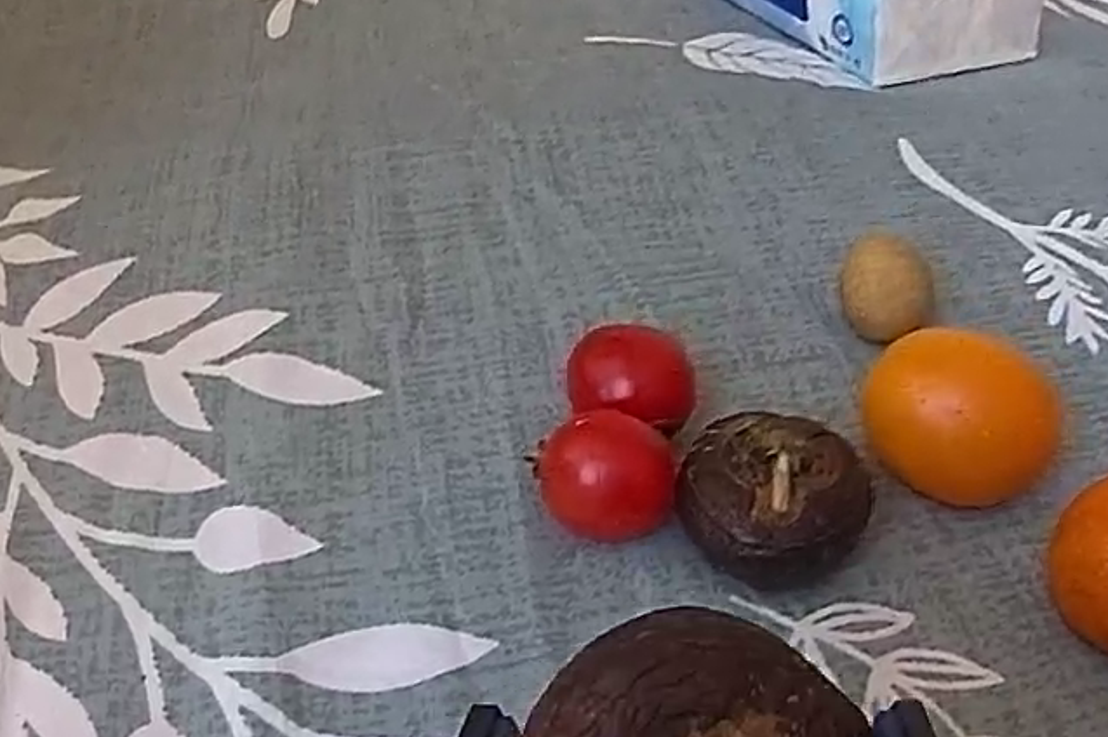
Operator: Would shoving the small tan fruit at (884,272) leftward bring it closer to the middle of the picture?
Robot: yes
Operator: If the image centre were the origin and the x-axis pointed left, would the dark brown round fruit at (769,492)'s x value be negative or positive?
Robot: negative
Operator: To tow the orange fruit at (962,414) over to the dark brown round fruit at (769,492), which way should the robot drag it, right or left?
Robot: left
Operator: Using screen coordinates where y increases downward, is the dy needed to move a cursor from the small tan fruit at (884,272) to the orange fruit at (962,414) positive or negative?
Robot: positive
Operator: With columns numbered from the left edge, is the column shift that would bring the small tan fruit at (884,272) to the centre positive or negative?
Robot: negative
